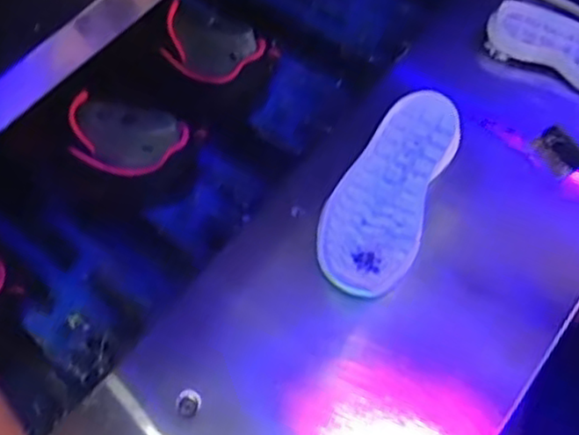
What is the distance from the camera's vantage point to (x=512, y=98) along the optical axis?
73.0 centimetres

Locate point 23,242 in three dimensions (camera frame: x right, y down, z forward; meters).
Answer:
(-0.242, 0.023, 0.593)

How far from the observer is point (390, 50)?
0.723 meters

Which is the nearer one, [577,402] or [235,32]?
[235,32]

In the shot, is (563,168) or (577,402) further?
(577,402)

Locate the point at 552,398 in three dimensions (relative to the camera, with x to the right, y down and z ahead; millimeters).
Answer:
(245, 168, 697)

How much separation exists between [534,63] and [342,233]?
0.267 metres

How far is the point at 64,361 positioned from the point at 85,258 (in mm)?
89

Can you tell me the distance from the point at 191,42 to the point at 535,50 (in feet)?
1.078

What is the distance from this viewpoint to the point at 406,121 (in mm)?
620

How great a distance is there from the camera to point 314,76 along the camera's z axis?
716 mm

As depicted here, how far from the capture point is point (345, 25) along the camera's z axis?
73.7cm

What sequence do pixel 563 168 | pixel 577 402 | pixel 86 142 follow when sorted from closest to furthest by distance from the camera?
pixel 563 168 < pixel 86 142 < pixel 577 402

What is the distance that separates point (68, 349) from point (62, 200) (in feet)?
0.433

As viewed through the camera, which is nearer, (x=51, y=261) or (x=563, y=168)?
(x=563, y=168)

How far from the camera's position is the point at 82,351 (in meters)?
0.570

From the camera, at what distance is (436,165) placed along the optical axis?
0.607m

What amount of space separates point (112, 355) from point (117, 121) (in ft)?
0.644

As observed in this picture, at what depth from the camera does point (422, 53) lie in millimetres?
743

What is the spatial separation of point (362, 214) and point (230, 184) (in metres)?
0.133

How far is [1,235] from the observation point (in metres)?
0.588

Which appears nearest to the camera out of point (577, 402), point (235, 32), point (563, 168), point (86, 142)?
point (563, 168)

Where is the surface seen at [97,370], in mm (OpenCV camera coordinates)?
(-162, 126, 564)
